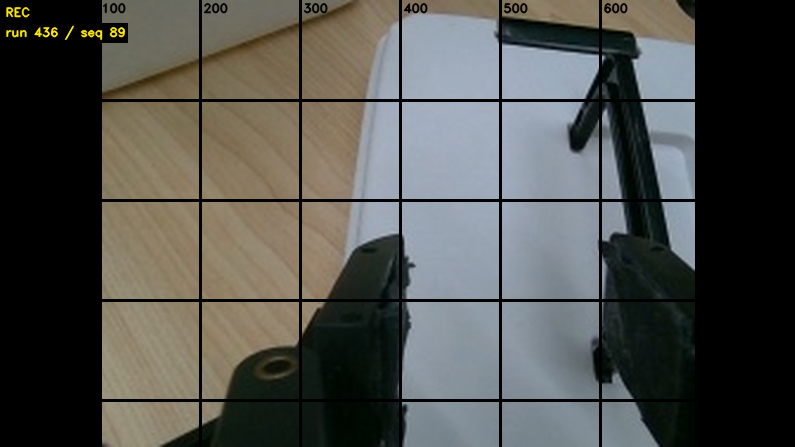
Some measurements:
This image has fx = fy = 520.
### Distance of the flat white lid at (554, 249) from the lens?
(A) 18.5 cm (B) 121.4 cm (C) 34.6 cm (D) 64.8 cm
A

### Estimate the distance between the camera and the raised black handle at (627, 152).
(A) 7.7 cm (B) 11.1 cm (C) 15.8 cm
C

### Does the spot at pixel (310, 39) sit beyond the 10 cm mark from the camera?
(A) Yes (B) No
A

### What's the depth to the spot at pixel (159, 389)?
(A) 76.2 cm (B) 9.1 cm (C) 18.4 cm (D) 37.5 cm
C

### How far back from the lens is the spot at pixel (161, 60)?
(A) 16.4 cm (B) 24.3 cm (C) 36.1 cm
B

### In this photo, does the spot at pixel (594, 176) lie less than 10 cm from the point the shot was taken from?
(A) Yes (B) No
B

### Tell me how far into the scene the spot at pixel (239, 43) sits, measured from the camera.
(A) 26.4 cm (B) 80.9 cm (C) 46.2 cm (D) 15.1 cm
A

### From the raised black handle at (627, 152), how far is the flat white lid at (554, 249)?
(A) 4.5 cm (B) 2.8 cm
A

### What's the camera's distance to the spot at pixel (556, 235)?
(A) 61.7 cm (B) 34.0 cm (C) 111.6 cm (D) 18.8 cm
D

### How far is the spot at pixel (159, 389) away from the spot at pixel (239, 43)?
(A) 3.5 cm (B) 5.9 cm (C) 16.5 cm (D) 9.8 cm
C

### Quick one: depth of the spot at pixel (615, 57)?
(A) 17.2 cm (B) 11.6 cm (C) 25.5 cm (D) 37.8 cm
A

